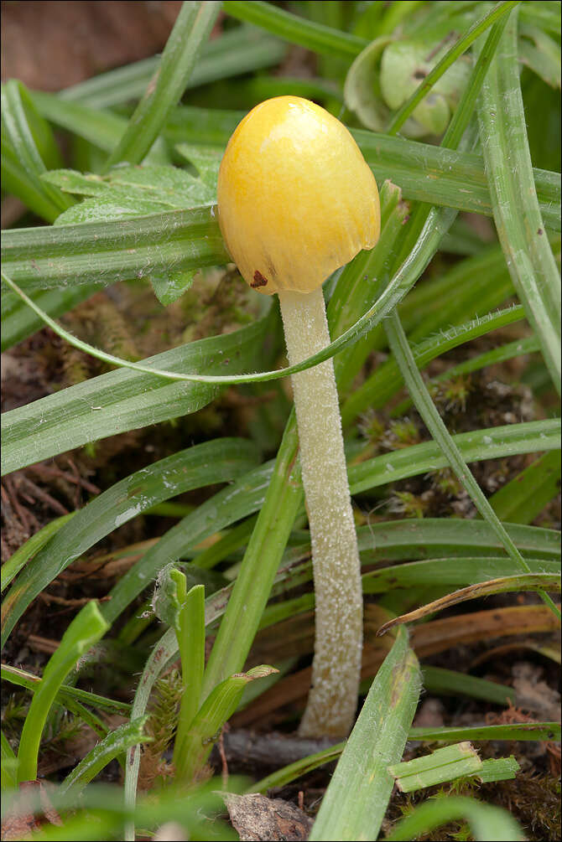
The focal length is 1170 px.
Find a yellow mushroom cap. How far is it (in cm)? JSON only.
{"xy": [294, 195], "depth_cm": 11.4}
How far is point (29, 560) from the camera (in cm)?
13.9
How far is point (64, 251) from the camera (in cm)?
12.9
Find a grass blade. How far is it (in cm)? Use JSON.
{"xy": [257, 565], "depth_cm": 13.9}
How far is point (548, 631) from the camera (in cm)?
16.0
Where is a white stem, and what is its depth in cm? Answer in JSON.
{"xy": [326, 523], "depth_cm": 13.7}
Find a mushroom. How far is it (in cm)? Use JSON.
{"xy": [289, 258], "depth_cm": 11.7}
